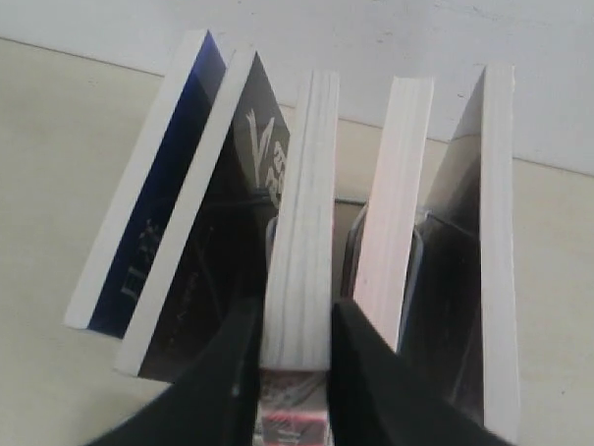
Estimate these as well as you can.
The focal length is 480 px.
Say the depth of the point at <130, 344>. Use millimeters.
=> 172
what depth is the point at <318, 259> at
Use millimeters.
=> 110
Give me the depth of the point at <260, 183>. Use millimeters.
=> 247
From the camera, how far is the point at <198, 183> in millimeters?
=> 194
